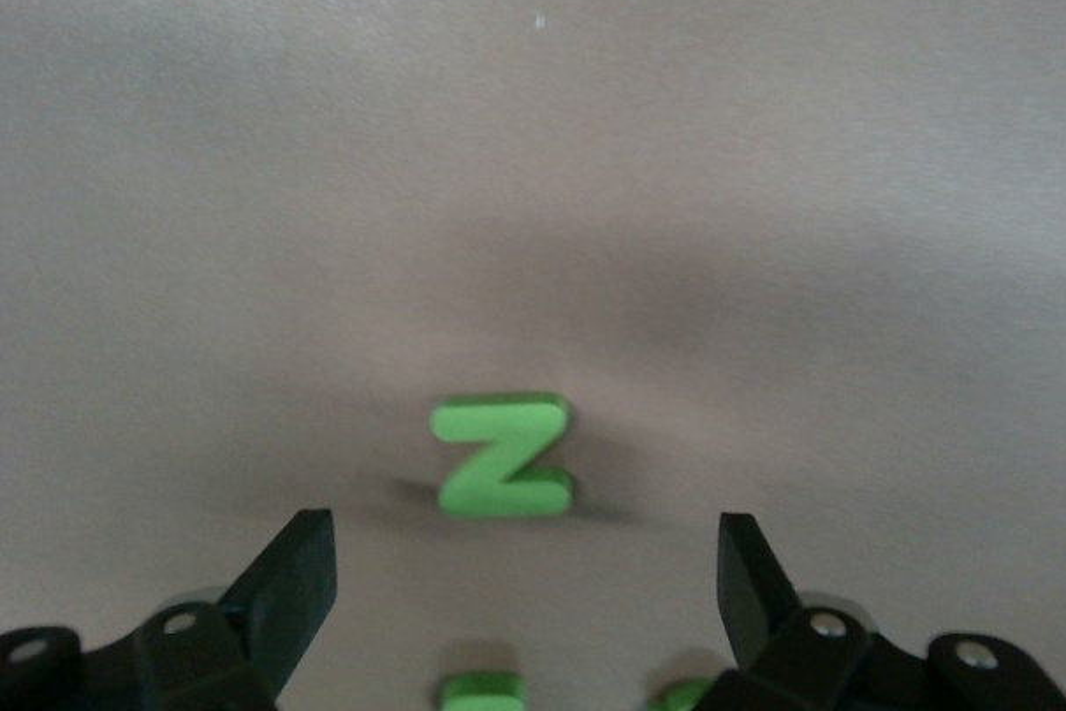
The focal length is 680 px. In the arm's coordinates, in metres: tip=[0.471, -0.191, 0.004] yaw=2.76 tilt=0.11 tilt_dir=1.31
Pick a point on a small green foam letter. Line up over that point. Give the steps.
Small green foam letter: pixel (498, 483)
Where the gripper would land: (528, 522)
Offset right in the image ≈ -0.006 m
Offset up in the image ≈ 0.016 m
Image right, in the arm's axes = (cos(yaw), sin(yaw)) = (cos(2.76), sin(2.76)) = (-0.928, 0.372)
Image up, in the arm's axes = (-sin(yaw), cos(yaw)) = (-0.372, -0.928)
Move = offset right × image right + offset up × image up = -0.006 × (-0.928, 0.372) + 0.016 × (-0.372, -0.928) = (0.000, -0.017) m
New position = tip + move = (0.471, -0.191) + (0.000, -0.017) = (0.471, -0.208) m
Distance to move = √(0.000² + (-0.017)²) = 0.017 m
Lined up before moving (within 0.02 m)? 0.017 < 0.02, so yes
